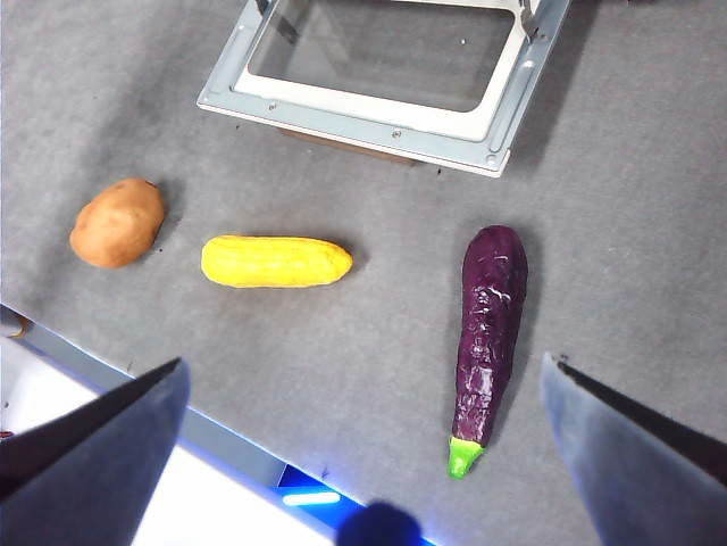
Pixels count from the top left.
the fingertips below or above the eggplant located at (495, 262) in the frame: below
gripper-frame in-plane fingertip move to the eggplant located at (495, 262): 8cm right, then 4cm down
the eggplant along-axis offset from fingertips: 20cm
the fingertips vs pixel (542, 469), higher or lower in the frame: higher
